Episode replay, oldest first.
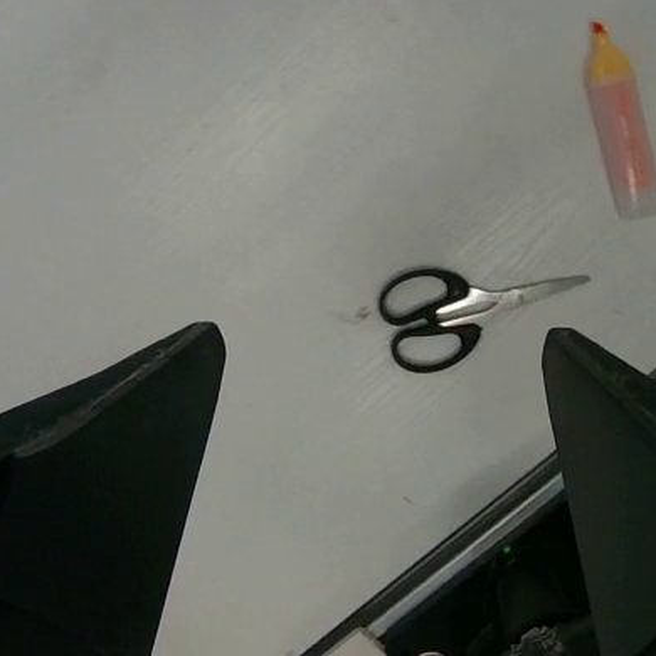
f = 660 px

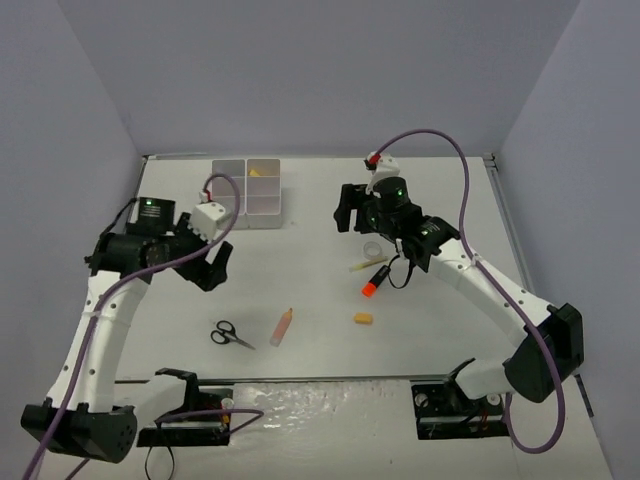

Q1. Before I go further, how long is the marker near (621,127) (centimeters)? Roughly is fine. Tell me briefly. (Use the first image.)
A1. It comes to about 11 centimeters.

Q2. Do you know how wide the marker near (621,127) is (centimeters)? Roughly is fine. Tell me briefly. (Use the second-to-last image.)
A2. It's about 3 centimeters across.

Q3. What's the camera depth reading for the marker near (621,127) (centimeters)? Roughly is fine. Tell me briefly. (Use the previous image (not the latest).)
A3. Looks like 35 centimeters.

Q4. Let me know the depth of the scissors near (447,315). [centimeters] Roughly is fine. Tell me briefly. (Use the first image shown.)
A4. It's about 37 centimeters away.

